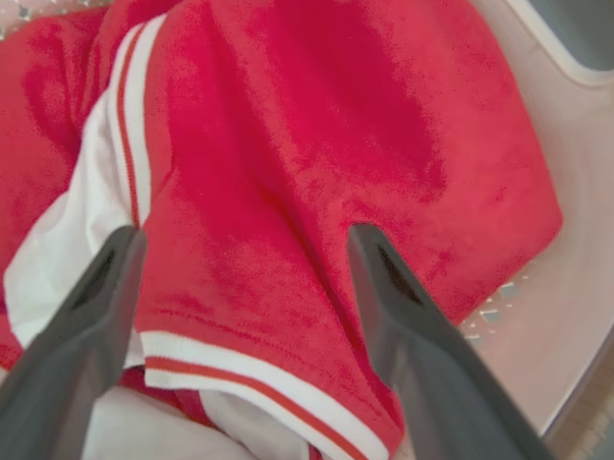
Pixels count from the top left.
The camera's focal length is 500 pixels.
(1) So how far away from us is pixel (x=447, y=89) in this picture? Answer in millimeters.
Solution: 162
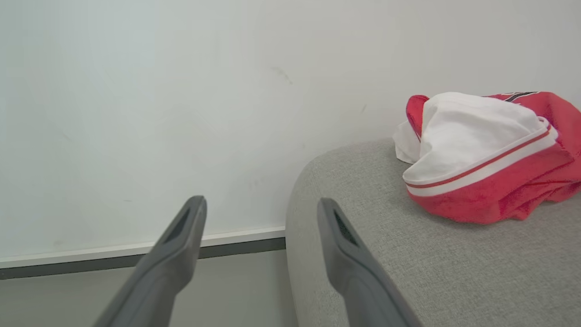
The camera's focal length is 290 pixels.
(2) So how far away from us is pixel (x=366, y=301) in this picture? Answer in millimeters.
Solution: 66
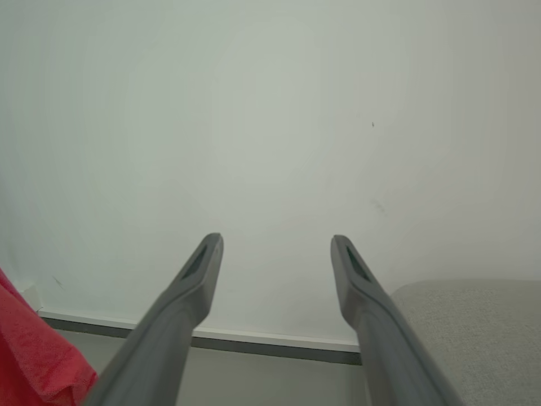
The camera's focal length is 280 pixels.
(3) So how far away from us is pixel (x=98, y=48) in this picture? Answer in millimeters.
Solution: 611
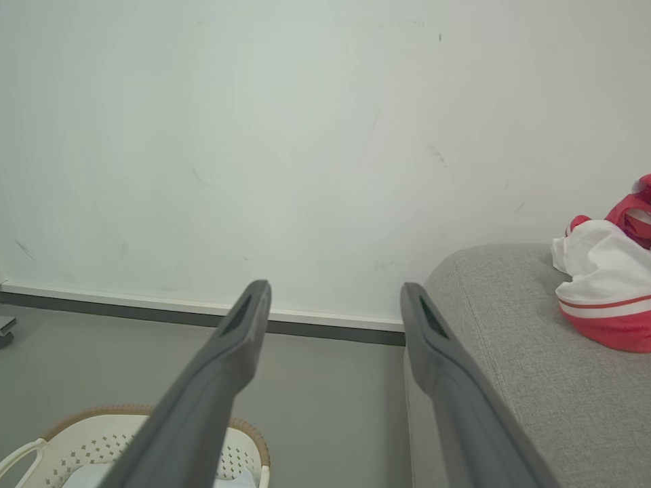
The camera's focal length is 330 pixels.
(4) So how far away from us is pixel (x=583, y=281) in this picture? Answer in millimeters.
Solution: 267
